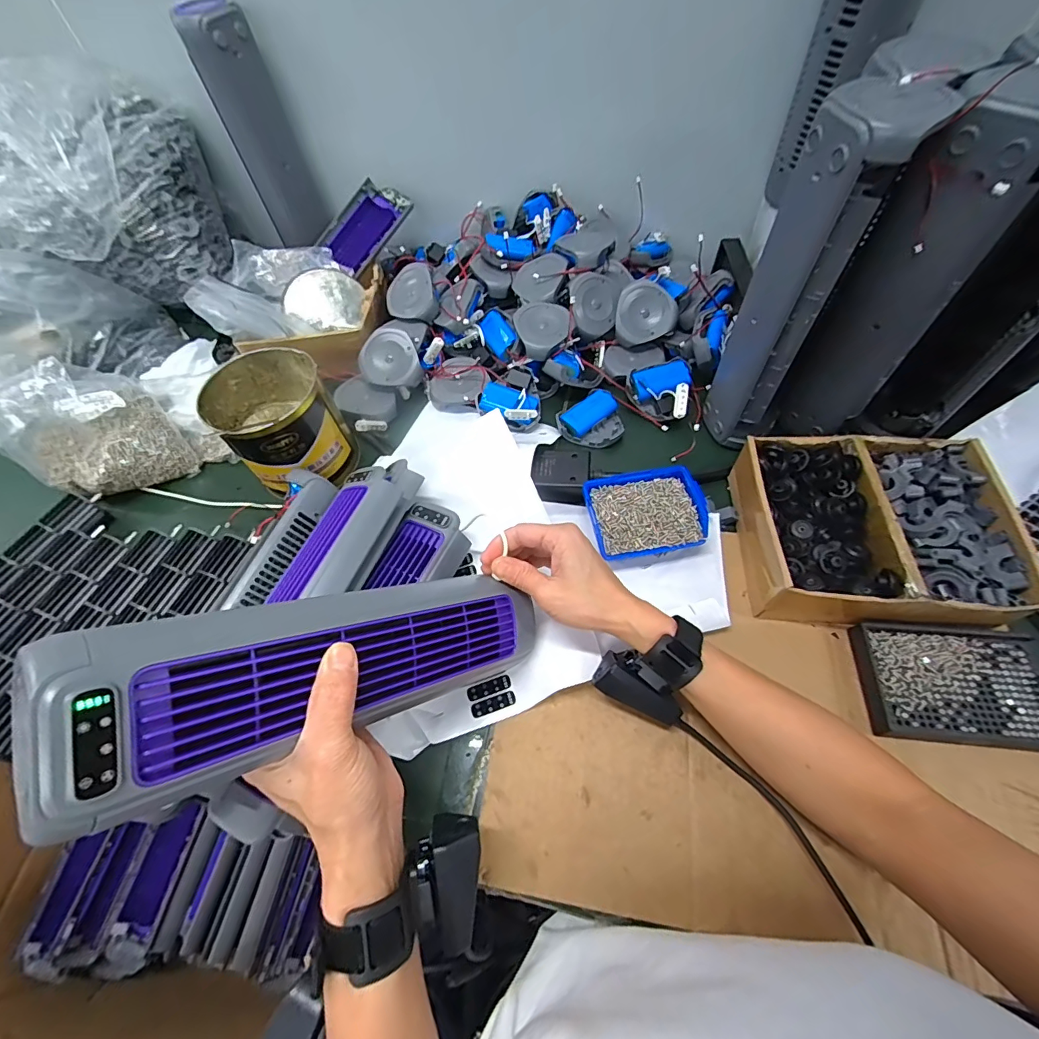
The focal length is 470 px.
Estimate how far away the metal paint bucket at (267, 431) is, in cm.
52.8
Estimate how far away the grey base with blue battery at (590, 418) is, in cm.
57.1
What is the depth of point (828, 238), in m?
0.390
